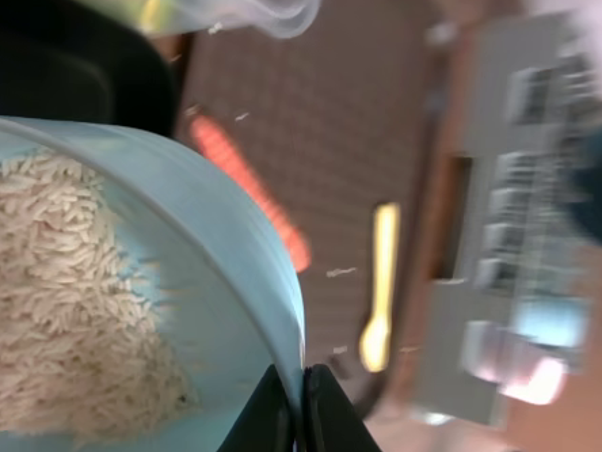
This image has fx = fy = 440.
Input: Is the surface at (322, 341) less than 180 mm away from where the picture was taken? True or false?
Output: false
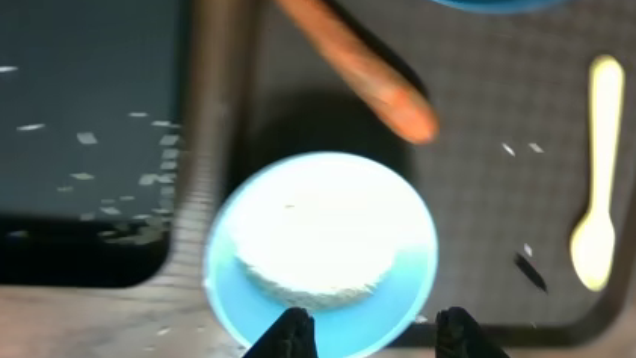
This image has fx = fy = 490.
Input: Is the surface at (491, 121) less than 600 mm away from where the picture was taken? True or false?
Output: true
